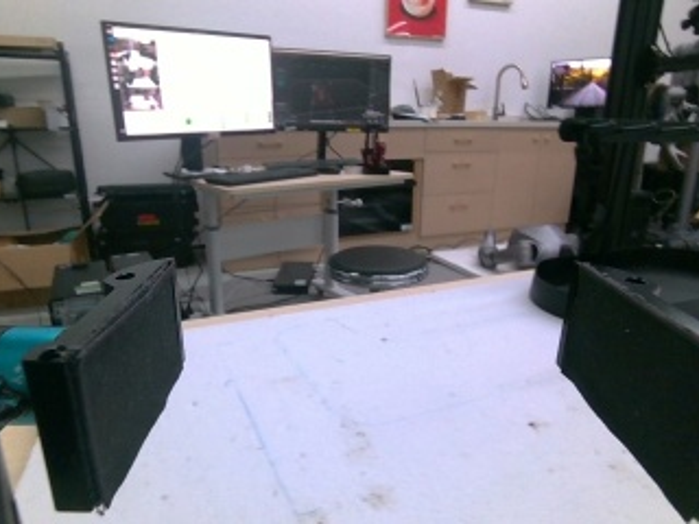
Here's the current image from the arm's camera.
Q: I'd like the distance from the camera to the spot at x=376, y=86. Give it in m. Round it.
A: 2.0
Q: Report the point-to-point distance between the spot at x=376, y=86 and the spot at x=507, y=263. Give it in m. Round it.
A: 1.4
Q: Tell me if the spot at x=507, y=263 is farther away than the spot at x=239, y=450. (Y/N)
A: Y.
